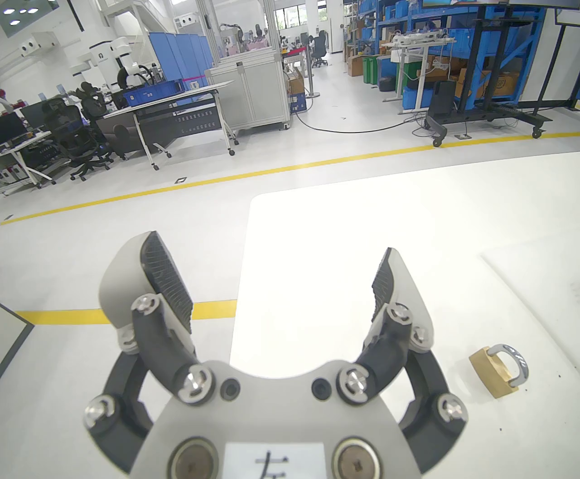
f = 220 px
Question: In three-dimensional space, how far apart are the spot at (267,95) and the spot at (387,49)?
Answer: distance from the spot at (267,95) to the spot at (387,49) is roughly 2.82 m

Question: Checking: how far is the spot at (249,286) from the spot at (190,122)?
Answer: The distance from the spot at (249,286) to the spot at (190,122) is 2.98 m.

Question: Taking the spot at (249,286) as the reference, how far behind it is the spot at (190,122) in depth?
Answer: The spot at (190,122) sits deeper in the scene than the spot at (249,286), by 2.31 m.

